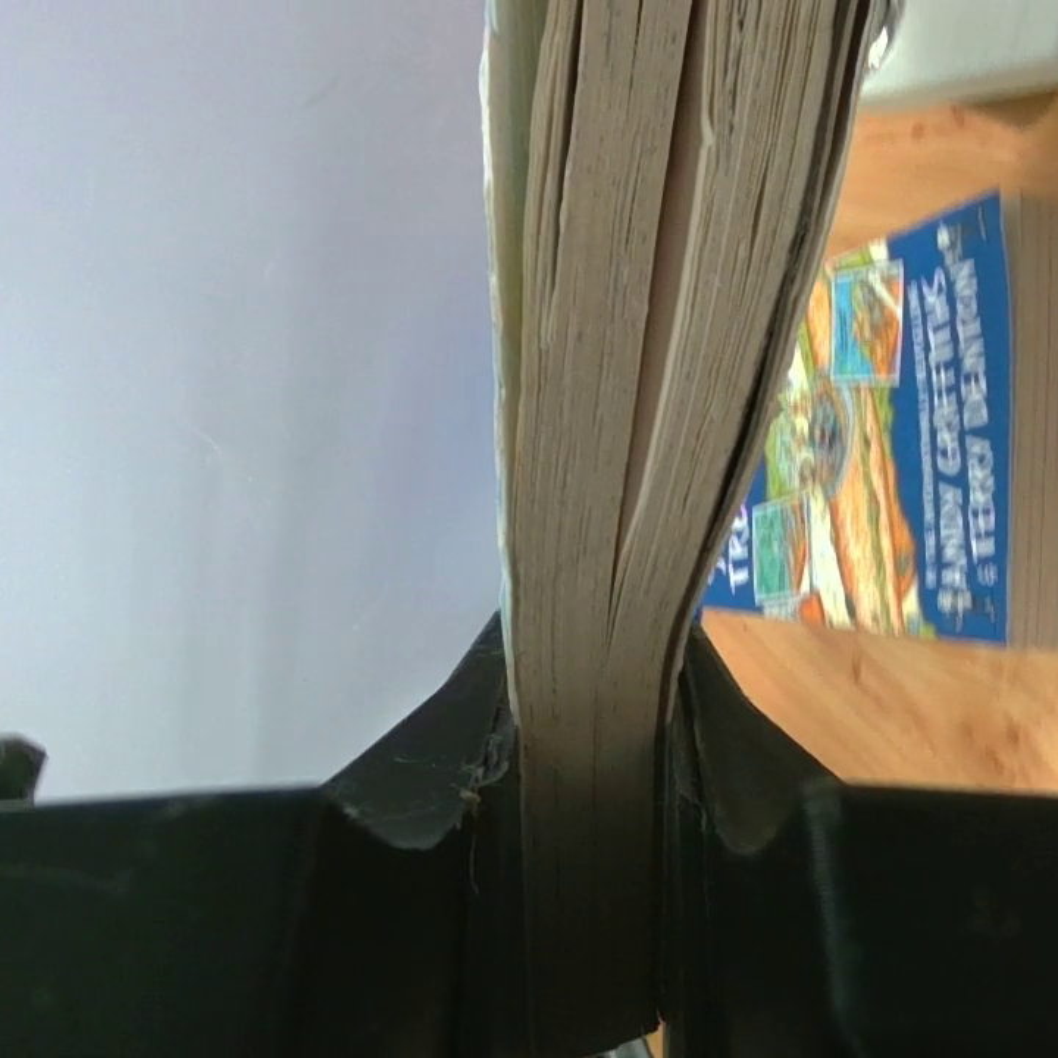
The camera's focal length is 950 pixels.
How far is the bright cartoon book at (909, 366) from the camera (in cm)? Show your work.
Actual span: about 13.1 cm
Edge pixels: (883, 632), (924, 222)
Apparent span = sqrt((924 - 883)^2 + (632 - 222)^2) = 412 px
Depth = focal length * actual span / apparent span = 950 * 13.1 / 412 = 30.2 cm
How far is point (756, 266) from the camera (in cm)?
8.2
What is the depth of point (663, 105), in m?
0.077
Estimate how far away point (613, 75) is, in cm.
7.6
